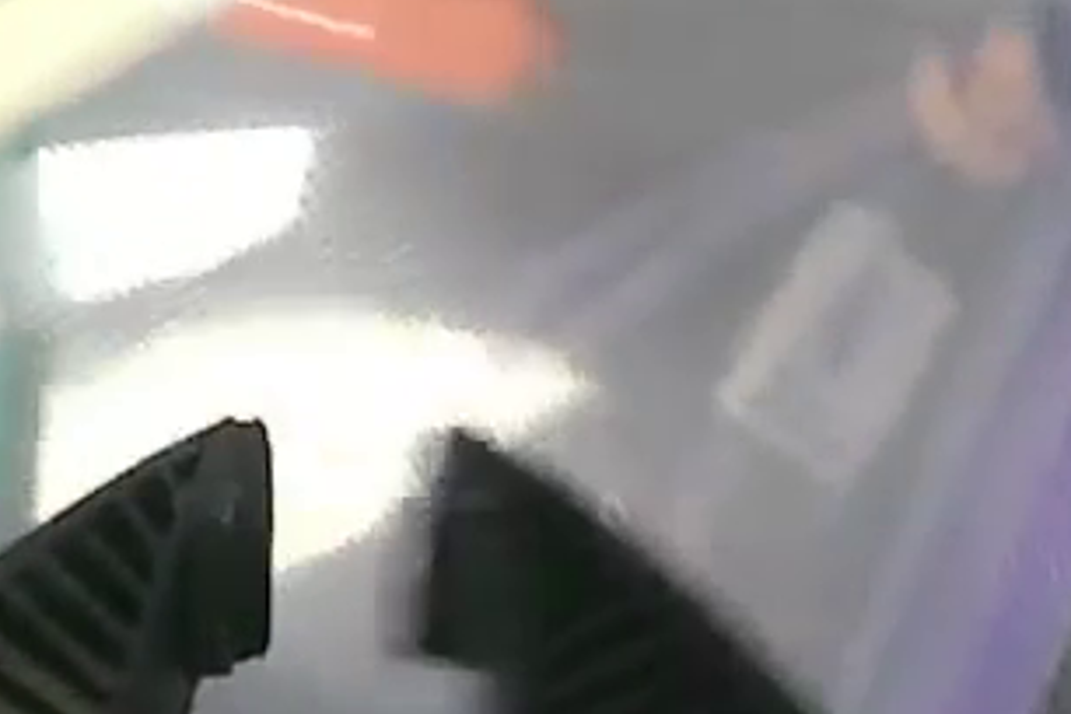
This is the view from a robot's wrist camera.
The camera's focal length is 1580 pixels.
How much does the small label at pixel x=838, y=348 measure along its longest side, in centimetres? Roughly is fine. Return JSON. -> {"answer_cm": 3}
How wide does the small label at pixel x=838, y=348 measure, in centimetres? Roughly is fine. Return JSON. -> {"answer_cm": 2}
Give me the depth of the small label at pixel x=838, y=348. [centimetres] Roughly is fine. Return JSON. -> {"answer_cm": 20}
